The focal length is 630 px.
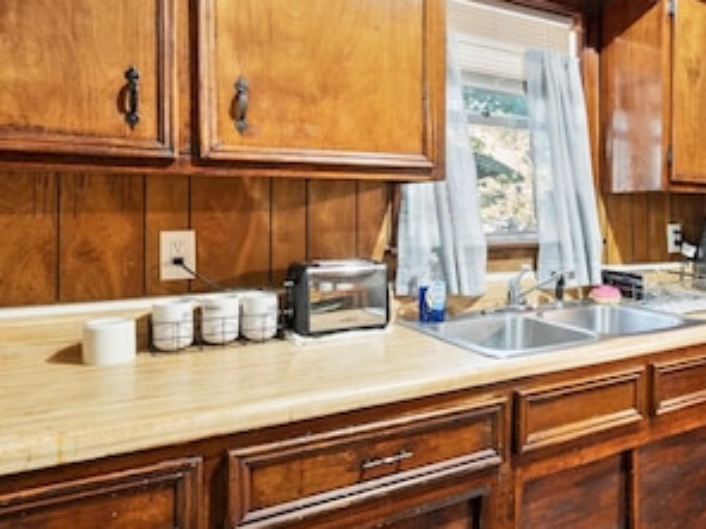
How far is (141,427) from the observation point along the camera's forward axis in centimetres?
112

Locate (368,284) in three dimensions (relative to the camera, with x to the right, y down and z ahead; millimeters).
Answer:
(57, 51, 1745)

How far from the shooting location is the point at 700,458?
5.61 ft

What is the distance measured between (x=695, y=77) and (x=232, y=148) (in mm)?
1705

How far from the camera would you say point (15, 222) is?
1.63 m

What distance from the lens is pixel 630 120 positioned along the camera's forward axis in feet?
7.24

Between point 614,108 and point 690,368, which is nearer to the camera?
point 690,368

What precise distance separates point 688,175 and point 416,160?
1171mm

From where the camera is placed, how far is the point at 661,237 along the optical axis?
8.26 feet

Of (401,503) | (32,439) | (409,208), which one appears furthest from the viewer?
(409,208)

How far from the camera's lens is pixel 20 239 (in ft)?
5.36

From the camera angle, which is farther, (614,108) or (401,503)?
(614,108)

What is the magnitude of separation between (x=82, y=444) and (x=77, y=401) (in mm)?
182

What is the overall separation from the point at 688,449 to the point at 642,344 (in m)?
0.41

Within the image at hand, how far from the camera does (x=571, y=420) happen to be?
58.3 inches

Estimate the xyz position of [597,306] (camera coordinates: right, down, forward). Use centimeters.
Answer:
(87, 15, 213)

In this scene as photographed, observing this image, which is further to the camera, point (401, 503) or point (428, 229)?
point (428, 229)

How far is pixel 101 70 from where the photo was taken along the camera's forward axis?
1.39 metres

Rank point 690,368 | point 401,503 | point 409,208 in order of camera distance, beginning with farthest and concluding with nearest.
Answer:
point 409,208 > point 690,368 > point 401,503

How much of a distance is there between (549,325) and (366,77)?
3.10ft

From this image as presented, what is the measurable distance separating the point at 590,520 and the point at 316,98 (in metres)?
1.25

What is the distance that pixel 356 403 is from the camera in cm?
125

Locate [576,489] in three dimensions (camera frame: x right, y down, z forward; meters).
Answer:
(0.56, 0.56, 1.54)
